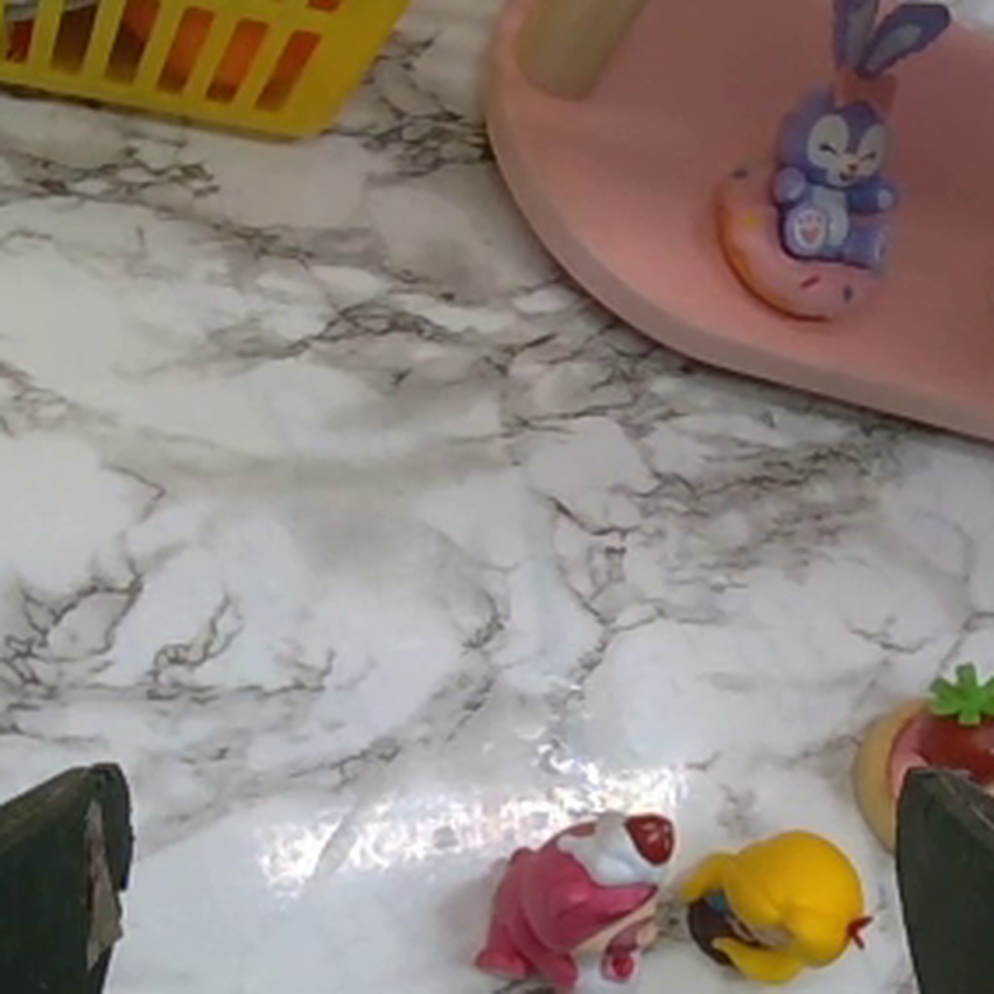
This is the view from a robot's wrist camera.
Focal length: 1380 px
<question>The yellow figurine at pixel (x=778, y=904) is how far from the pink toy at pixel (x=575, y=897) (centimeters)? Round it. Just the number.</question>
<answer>6</answer>
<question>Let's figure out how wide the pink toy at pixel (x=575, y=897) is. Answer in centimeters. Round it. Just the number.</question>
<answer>4</answer>
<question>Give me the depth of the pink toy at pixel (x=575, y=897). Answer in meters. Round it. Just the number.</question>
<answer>0.33</answer>
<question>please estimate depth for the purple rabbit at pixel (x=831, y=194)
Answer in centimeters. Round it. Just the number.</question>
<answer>44</answer>
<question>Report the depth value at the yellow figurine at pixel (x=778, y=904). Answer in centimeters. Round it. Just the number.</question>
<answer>36</answer>
